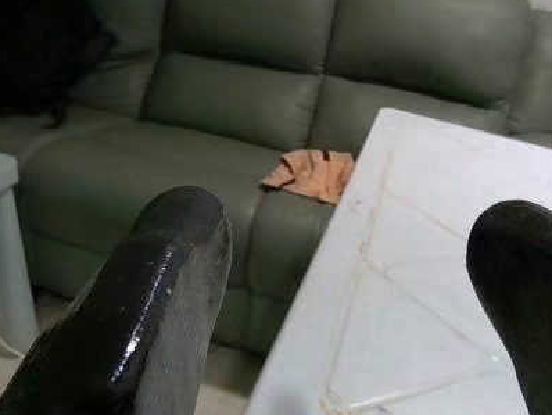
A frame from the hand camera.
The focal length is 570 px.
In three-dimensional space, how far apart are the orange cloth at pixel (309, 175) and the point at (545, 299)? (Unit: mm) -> 1123 millimeters
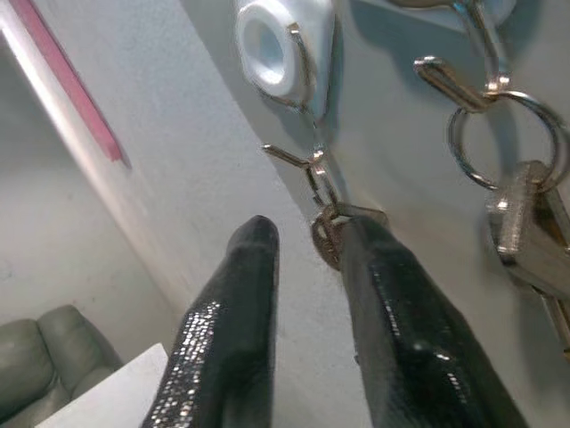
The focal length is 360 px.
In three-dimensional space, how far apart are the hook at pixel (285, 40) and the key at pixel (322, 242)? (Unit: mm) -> 75 millimeters
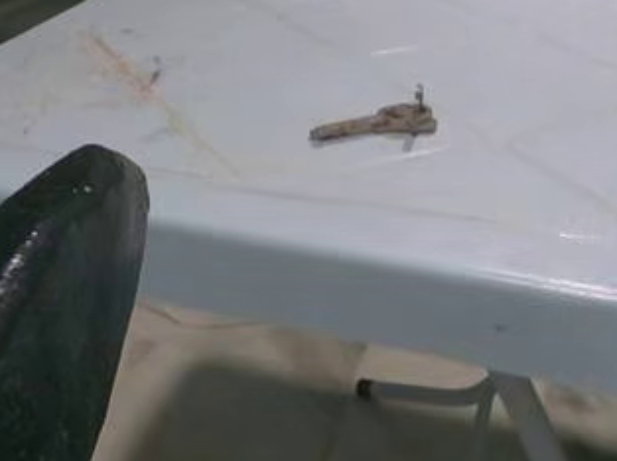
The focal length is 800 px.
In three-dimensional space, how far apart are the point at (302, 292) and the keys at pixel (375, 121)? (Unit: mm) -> 105 millimeters
